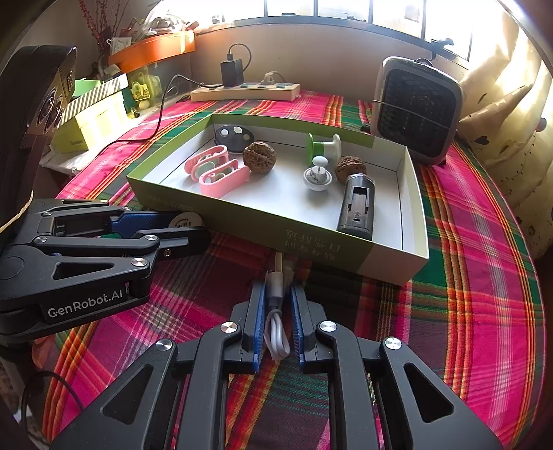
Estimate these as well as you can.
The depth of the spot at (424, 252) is 4.1 inches.
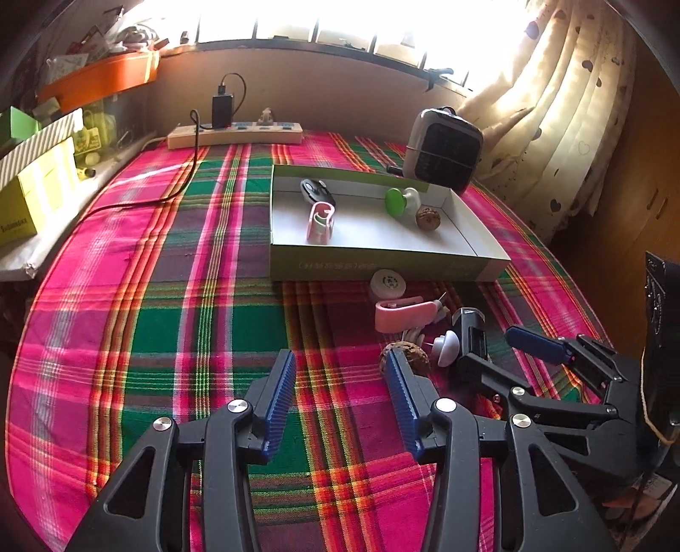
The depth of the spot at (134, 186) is 9.9 inches.
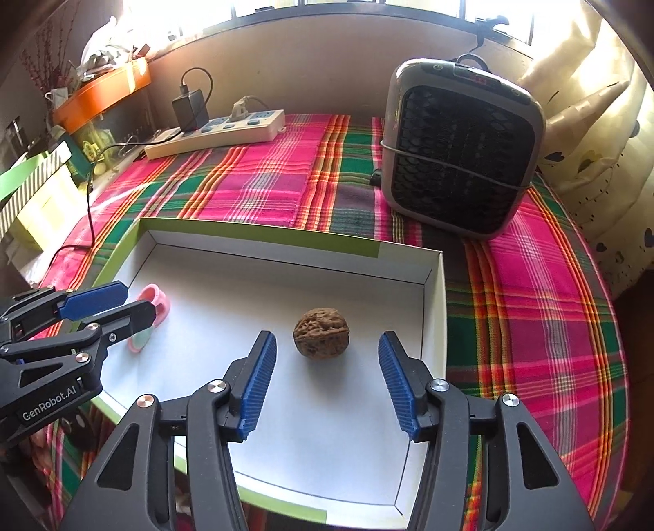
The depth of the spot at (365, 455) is 4.2 inches.
